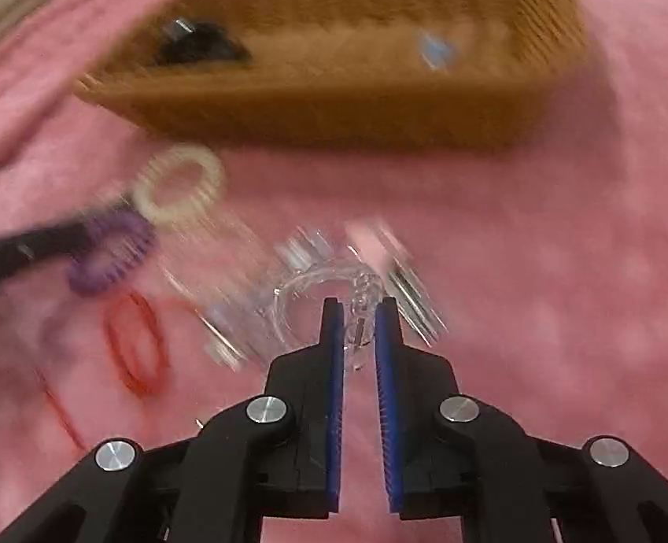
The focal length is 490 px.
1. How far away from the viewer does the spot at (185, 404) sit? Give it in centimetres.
17.7cm
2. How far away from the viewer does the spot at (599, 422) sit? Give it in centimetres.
13.7cm
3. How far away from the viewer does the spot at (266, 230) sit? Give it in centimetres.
22.4cm
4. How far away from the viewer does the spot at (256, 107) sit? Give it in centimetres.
22.3cm
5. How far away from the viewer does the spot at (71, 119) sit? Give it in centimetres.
34.9cm
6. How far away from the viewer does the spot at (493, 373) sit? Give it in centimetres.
15.9cm
